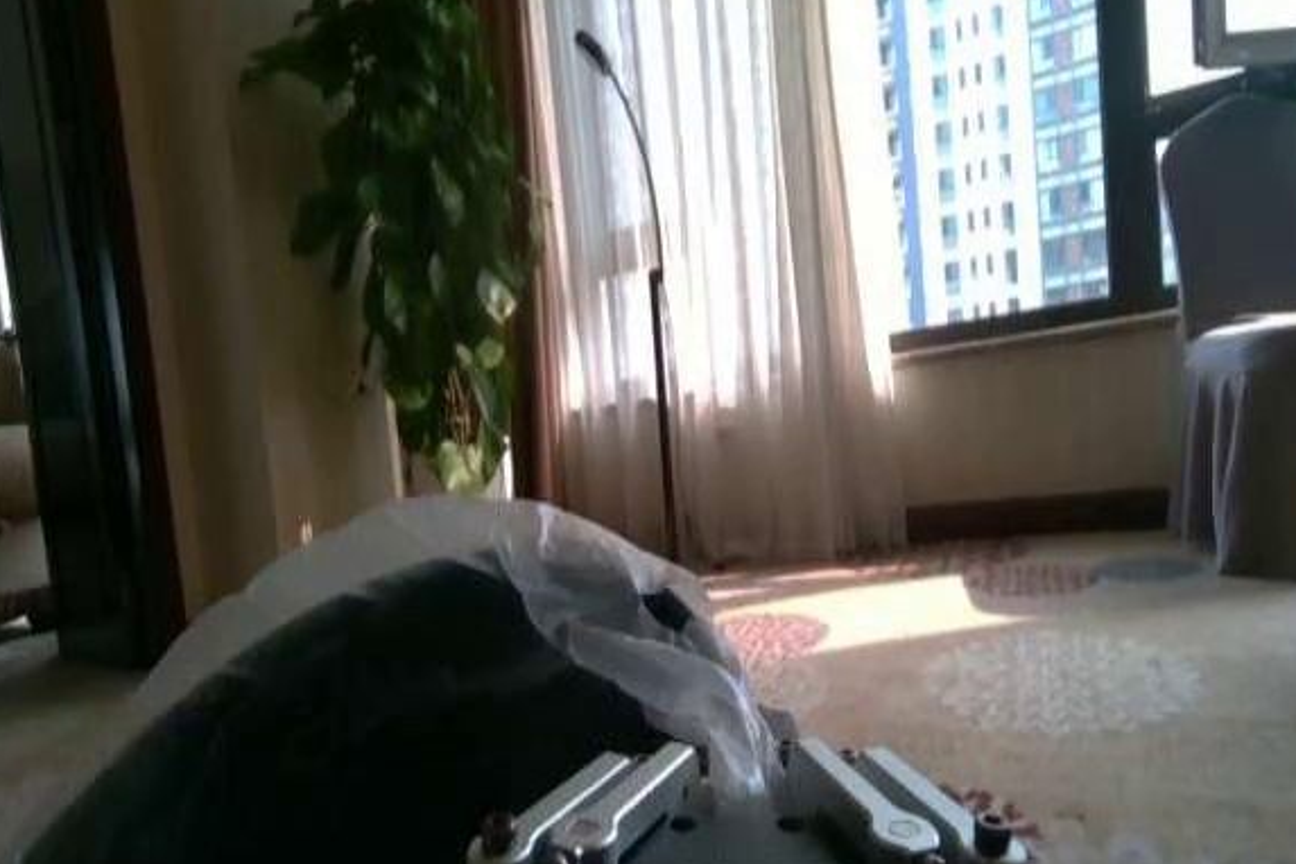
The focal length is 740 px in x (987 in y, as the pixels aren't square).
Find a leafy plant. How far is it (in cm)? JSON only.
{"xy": [419, 191], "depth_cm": 208.1}
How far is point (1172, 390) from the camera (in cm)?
205.1
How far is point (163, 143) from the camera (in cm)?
218.4
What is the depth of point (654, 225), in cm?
253.6
